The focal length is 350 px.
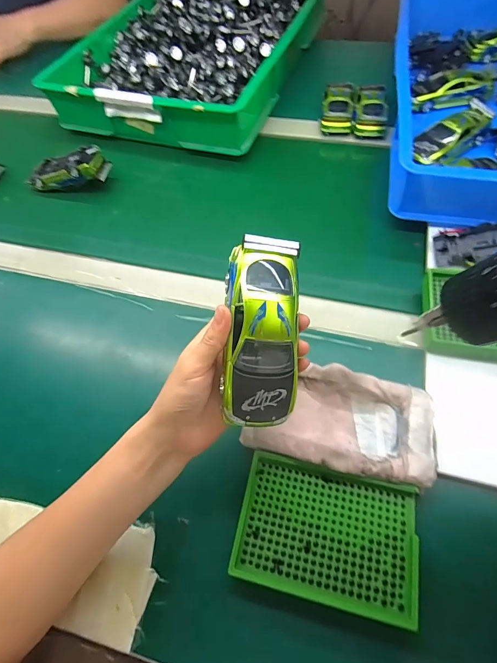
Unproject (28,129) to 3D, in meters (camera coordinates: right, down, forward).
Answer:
(-0.572, -0.531, 0.898)

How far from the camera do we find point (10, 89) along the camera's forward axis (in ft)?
2.625

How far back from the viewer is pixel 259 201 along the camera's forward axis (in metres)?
0.620

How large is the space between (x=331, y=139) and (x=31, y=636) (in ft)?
2.157

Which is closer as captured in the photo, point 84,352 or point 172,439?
point 172,439

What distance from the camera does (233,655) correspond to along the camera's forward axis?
10.88 inches

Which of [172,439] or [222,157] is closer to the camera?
[172,439]

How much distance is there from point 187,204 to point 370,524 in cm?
54.7

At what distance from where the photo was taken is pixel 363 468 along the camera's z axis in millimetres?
288

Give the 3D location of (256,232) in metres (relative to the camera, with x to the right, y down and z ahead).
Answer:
(0.017, -0.191, 0.656)

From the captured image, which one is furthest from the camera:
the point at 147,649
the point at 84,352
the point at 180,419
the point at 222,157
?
the point at 222,157

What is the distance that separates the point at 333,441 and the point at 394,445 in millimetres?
53

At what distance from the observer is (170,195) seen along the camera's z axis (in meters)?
0.598

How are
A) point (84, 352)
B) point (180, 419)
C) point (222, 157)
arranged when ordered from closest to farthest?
point (180, 419) → point (84, 352) → point (222, 157)

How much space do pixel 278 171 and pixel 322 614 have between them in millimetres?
588

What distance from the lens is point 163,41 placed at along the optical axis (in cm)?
66.3

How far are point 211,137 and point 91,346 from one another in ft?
1.161

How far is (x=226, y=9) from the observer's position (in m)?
0.617

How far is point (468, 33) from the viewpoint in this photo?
0.621m

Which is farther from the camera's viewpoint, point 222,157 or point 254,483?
point 222,157

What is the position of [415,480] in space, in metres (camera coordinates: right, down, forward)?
(0.134, 0.118, 0.280)

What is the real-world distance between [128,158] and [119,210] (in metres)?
0.083

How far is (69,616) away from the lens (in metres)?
0.287
